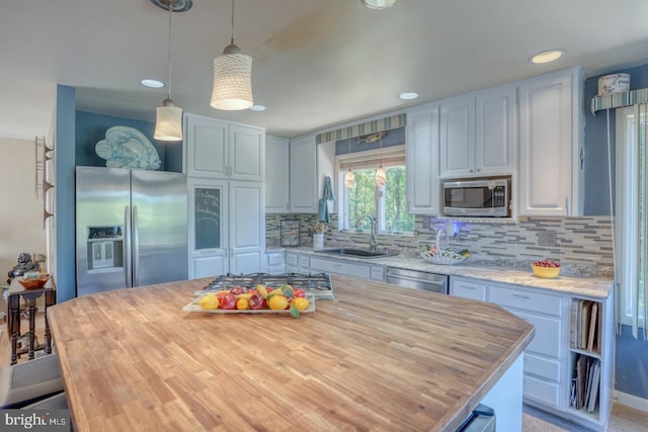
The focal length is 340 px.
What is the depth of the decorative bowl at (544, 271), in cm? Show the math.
Opposite edges: (532, 271), (560, 273)
Physical size ≈ 19.8 cm
Apparent size = √((560 - 532)² + (273 - 271)²) = 28 px
Depth = focal length · physical size / apparent size = 340 · 19.8 / 28 = 240.4 cm
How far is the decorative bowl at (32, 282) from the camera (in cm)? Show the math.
Opposite edges: (19, 282), (49, 278)
Physical size ≈ 25.9 cm
Apparent size = √((49 - 19)² + (282 - 278)²) = 30 px
Depth = focal length · physical size / apparent size = 340 · 25.9 / 30 = 293.5 cm
